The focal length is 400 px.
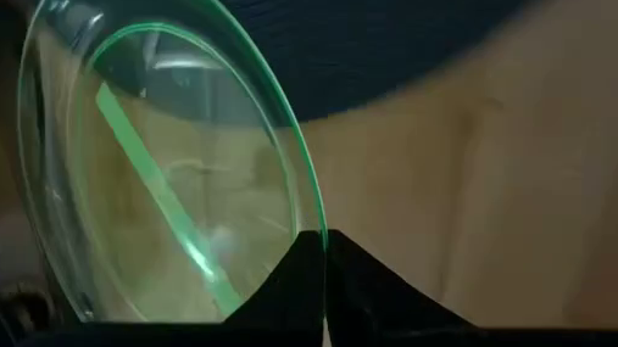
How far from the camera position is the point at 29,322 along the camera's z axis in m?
0.277

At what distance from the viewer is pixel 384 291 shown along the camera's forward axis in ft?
0.230

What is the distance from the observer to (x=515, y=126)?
0.498 feet

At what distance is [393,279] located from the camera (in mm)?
76

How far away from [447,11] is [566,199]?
0.274 feet

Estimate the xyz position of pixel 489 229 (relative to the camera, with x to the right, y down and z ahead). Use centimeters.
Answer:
(7.6, 2.4, 16.9)

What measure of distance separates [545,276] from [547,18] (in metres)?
0.101

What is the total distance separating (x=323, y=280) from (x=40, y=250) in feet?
0.952

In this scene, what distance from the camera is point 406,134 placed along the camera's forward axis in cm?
17.0

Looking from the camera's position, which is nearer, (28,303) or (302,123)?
(302,123)

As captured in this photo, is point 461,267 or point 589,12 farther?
point 461,267

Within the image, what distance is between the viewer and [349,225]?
7.78 inches

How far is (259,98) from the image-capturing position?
0.188 meters

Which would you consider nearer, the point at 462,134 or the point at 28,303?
the point at 462,134

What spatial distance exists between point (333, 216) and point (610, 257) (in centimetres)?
11.3

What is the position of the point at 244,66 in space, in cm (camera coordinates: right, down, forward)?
(-3.1, -5.0, 18.6)

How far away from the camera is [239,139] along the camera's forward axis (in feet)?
0.637

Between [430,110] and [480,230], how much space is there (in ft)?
0.184

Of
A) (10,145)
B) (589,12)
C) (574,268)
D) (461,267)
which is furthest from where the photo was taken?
(10,145)

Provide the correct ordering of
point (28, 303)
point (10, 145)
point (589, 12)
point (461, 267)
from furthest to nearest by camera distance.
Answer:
point (28, 303), point (10, 145), point (461, 267), point (589, 12)

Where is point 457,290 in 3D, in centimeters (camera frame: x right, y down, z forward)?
(6.9, 5.4, 18.4)

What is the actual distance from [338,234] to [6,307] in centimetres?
28.1

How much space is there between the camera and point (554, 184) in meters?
0.153
